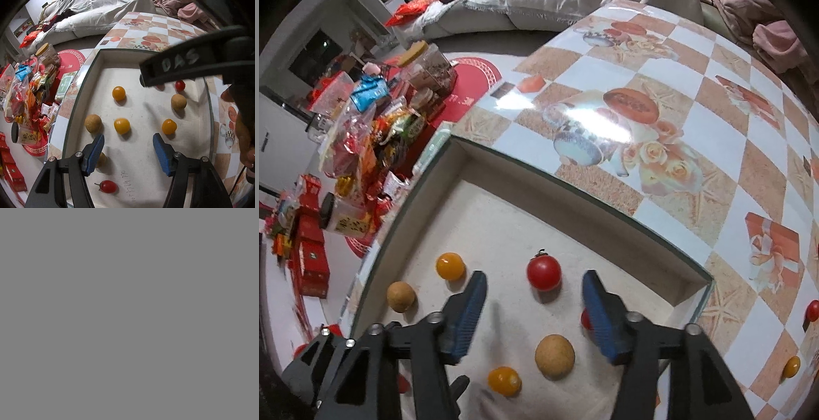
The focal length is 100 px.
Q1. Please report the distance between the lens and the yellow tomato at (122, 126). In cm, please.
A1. 12.8

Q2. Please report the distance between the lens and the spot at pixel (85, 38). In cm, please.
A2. 109.7

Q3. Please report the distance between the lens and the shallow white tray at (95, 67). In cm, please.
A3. 16.7

